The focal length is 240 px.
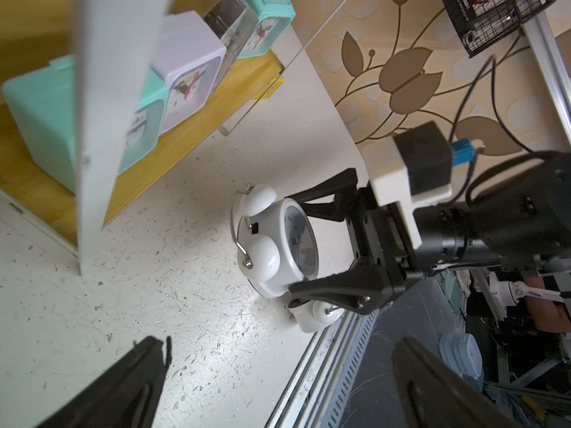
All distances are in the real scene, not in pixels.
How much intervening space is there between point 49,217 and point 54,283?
159 mm

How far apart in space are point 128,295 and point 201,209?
0.448 ft

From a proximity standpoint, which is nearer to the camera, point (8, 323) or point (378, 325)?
point (8, 323)

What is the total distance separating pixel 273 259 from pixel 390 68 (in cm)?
69.5

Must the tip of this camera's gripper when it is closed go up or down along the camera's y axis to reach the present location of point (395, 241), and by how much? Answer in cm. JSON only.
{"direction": "up", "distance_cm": 2.9}

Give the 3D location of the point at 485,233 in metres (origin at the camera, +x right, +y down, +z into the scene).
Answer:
(0.165, 0.015, 0.200)

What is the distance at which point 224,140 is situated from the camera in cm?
41.3

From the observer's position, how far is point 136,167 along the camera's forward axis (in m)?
0.16

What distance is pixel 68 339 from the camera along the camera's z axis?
0.23 m

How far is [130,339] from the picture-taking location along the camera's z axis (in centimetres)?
26.3

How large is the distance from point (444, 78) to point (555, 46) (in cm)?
18.3

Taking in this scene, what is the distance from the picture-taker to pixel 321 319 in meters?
0.34

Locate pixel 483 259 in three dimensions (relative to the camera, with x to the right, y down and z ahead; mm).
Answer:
(183, 39, 224)

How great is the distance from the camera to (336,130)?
26.47 inches

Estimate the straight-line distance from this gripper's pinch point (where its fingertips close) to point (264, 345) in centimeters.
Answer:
30.5

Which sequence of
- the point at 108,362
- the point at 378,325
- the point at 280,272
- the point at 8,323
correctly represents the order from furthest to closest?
the point at 378,325
the point at 108,362
the point at 8,323
the point at 280,272

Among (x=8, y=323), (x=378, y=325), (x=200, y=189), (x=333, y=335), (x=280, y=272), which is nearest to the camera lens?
(x=280, y=272)

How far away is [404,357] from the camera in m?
0.09

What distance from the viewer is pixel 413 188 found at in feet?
0.58

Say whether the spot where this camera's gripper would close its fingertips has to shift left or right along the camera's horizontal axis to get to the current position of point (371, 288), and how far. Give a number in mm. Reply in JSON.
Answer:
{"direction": "right", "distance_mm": 68}

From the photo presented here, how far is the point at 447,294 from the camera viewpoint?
872 mm

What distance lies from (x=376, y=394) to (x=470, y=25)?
2.257ft

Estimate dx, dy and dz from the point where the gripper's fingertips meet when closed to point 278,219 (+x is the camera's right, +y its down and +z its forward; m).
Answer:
(-0.004, -0.046, 0.094)

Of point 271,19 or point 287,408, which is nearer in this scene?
point 271,19

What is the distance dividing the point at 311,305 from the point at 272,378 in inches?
4.77

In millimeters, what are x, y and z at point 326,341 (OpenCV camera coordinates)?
(75, 221, 446)

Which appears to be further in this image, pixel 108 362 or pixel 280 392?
pixel 280 392
